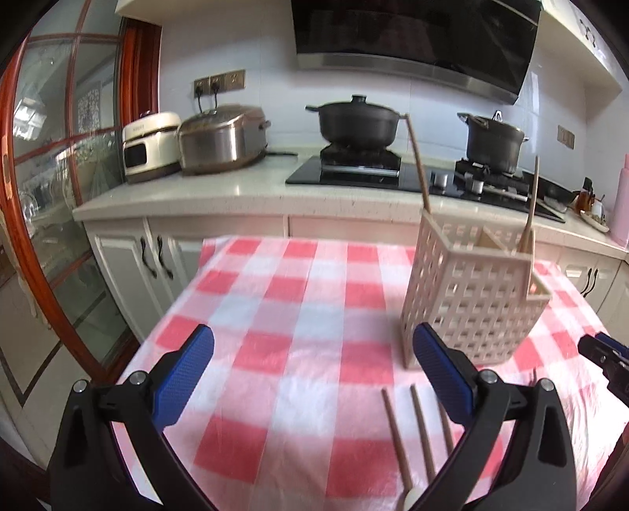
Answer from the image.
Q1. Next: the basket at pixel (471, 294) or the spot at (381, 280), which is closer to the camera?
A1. basket at pixel (471, 294)

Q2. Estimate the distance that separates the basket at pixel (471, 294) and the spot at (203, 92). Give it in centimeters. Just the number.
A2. 119.4

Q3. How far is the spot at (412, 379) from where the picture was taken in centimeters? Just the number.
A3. 21.5

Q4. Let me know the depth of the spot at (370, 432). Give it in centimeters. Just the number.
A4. 17.0

